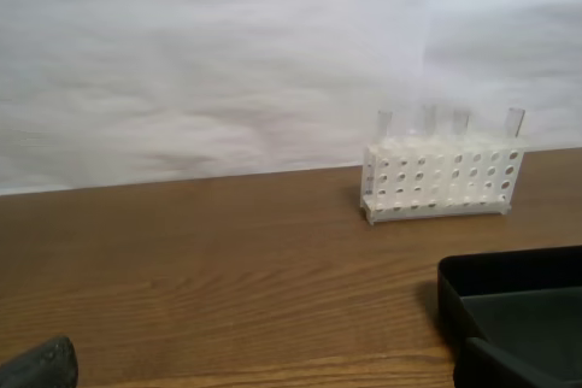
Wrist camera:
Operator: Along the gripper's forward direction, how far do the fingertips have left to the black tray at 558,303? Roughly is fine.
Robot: about 223mm
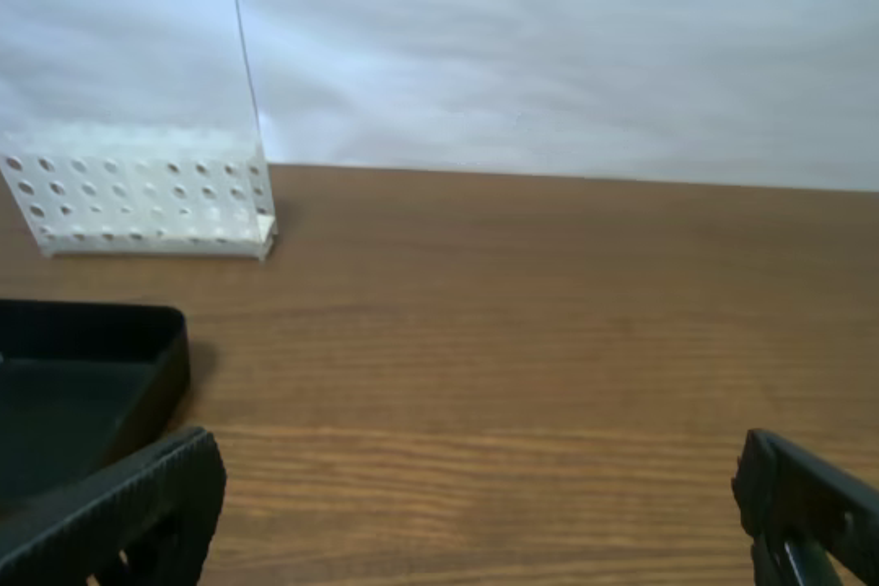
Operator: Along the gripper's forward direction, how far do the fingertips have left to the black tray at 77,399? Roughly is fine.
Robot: about 172mm
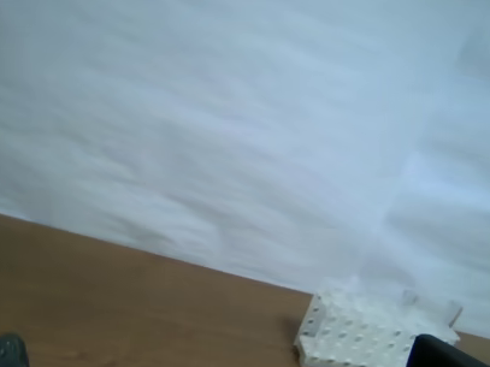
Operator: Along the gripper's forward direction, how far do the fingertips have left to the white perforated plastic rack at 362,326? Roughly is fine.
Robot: about 304mm
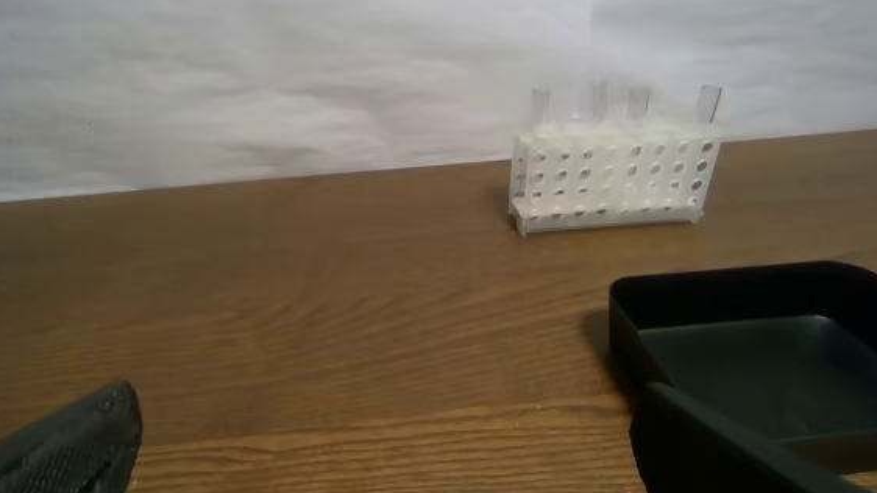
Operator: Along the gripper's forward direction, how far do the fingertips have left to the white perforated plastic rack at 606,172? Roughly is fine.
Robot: about 365mm
